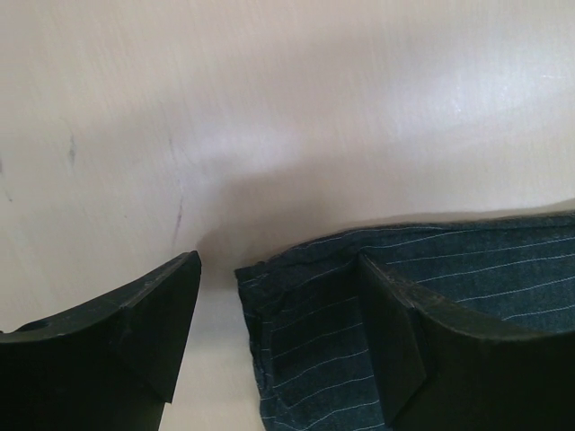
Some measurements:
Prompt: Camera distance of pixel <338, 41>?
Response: ~131mm

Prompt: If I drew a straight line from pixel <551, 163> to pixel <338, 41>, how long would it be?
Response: ~97mm

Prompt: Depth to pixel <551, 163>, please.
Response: ~138mm

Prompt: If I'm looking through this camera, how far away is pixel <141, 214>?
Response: ~150mm

